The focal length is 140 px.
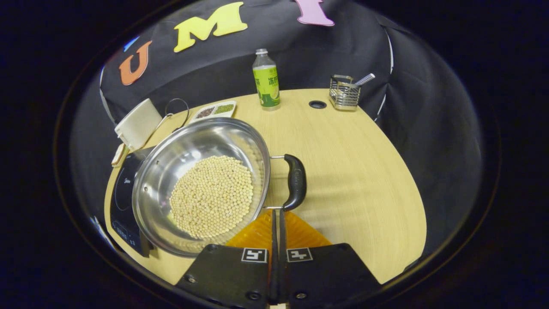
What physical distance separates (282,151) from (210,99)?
1.851 ft

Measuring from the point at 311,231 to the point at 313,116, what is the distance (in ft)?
1.072

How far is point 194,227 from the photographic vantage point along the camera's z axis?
0.172 m

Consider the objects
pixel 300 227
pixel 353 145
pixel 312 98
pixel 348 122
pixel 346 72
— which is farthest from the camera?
pixel 346 72

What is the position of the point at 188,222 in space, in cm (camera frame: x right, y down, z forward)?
(-14.9, 12.4, 17.8)

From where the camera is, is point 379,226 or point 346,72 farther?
point 346,72

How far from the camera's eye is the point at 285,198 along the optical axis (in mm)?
208

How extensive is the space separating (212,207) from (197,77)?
2.159 ft

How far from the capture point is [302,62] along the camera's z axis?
1.548ft

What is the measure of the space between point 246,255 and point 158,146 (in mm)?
302

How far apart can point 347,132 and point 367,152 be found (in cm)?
7.7

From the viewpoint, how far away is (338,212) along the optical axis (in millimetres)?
178

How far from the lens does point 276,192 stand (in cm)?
21.9

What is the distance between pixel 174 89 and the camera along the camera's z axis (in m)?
0.477

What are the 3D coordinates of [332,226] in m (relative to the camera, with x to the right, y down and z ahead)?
(0.084, 0.112, 0.165)

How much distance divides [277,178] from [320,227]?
119mm

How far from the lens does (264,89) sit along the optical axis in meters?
0.331

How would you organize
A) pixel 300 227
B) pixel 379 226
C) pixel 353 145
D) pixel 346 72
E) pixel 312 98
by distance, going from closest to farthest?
pixel 300 227 → pixel 379 226 → pixel 353 145 → pixel 312 98 → pixel 346 72

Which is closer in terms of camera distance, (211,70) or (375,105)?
(211,70)

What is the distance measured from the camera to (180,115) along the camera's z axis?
48.3cm

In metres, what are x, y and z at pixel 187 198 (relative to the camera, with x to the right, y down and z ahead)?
(-0.161, 0.083, 0.206)

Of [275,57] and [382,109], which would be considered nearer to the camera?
[275,57]

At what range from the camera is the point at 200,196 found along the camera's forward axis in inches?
8.20
